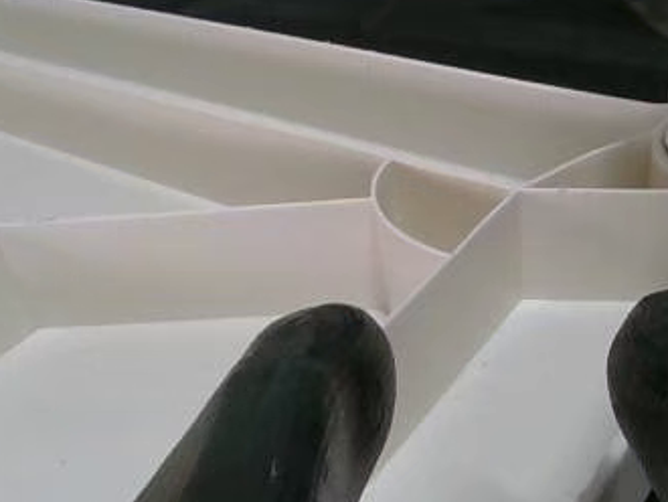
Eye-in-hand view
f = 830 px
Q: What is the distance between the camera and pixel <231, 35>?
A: 250mm
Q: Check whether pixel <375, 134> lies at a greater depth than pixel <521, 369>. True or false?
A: True
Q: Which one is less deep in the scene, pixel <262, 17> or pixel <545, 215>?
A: Pixel <545, 215>
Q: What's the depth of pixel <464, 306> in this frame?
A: 172mm
